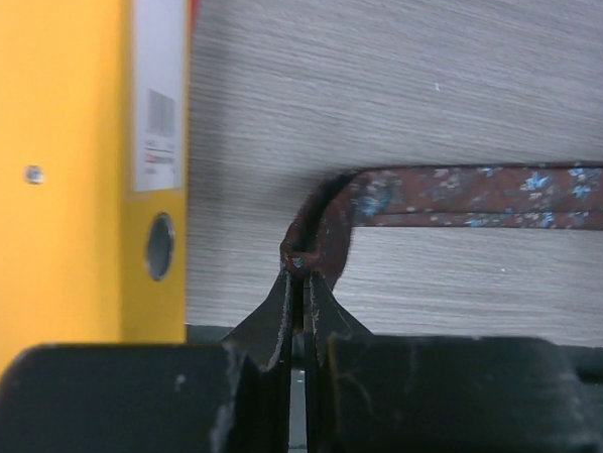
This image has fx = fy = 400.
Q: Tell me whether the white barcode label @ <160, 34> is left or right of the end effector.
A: Left.
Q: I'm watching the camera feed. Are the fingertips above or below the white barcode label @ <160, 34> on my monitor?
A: Below.
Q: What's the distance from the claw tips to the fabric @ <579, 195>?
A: 0.245 meters.
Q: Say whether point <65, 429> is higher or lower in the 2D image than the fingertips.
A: Lower.
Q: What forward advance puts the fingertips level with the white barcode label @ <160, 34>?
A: 0.078 meters.
